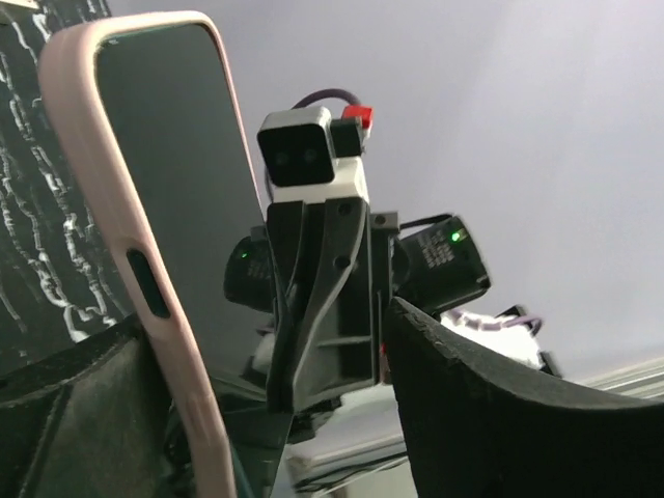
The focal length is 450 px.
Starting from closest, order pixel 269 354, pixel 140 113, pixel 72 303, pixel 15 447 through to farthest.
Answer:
pixel 15 447
pixel 140 113
pixel 269 354
pixel 72 303

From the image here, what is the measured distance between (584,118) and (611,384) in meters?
0.43

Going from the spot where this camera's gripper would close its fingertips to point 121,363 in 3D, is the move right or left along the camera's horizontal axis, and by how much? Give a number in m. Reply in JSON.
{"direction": "left", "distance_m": 0.030}

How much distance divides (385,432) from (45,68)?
79.5 cm

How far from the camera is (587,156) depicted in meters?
0.74

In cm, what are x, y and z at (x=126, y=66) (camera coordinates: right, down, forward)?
(-4.2, -3.7, 8.8)

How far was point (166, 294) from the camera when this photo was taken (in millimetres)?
98

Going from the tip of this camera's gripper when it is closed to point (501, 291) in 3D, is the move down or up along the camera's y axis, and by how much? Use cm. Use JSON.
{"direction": "down", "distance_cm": 5.1}

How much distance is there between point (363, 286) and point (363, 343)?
2.9 cm

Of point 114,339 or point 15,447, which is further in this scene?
point 114,339

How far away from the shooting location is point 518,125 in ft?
2.40

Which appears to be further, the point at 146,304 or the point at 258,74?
the point at 258,74

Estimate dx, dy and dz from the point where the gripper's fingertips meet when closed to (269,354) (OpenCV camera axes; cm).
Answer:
(-0.9, 2.4, 3.2)

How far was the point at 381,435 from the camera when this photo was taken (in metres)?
0.78

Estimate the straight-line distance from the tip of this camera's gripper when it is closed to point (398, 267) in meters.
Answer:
0.17

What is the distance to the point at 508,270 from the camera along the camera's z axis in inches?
30.14

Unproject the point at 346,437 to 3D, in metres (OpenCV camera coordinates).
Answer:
(0.023, 0.327, 0.778)

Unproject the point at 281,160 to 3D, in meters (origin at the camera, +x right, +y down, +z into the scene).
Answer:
(-0.030, -0.053, 0.267)

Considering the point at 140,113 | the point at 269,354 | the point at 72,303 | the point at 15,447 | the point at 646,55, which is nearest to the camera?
the point at 15,447

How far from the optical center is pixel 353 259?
0.22 metres

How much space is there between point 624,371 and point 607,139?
0.38 meters

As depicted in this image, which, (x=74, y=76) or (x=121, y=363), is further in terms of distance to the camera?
(x=121, y=363)

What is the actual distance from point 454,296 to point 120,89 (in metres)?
0.27

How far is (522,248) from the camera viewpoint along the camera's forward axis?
0.76 metres

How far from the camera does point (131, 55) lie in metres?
0.09

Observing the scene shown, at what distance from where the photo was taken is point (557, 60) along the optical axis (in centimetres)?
71.6

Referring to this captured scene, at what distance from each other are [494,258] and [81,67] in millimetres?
755
